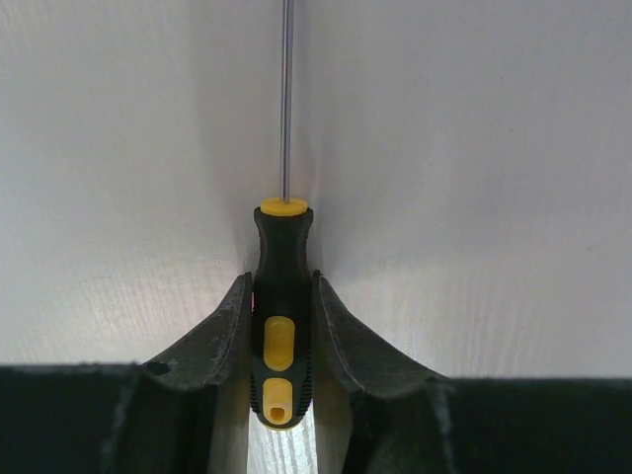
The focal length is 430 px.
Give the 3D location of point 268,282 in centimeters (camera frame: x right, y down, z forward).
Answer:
(-1.5, 1.4, 12.8)

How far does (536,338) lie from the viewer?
16.1 cm

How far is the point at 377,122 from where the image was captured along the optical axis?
127mm

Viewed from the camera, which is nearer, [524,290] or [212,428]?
[212,428]

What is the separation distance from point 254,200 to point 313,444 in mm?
116

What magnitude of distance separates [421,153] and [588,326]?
0.303 ft

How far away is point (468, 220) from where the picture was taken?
0.14 meters

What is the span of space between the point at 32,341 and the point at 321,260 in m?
0.12

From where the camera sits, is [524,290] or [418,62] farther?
[524,290]

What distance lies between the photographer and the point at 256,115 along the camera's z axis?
0.12 m

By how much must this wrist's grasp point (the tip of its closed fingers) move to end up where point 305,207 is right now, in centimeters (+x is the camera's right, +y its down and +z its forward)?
(0.8, -2.6, -2.0)

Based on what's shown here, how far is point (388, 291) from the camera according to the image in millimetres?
152

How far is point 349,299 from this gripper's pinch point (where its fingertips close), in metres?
0.02

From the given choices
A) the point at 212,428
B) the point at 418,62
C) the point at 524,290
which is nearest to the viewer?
the point at 212,428

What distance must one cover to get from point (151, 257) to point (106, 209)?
2.2 cm

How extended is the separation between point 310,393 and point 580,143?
11.1 cm

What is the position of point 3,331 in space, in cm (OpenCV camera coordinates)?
(-12.5, 3.8, 16.1)

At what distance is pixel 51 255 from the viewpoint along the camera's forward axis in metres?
0.15

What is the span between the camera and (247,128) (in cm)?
12.7

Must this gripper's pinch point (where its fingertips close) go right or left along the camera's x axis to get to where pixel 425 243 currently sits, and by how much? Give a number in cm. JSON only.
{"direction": "right", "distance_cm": 4.8}

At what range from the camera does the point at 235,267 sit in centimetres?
14.8

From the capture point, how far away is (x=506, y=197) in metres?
0.14

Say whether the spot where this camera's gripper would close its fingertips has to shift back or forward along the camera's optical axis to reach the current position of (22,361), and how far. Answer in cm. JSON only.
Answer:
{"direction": "forward", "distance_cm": 1.8}

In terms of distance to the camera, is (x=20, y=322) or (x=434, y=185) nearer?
(x=434, y=185)

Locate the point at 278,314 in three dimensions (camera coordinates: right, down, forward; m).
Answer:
(-0.011, 0.023, 0.128)

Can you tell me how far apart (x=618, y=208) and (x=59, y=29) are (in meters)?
0.18

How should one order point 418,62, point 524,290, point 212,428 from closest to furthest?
point 212,428 < point 418,62 < point 524,290
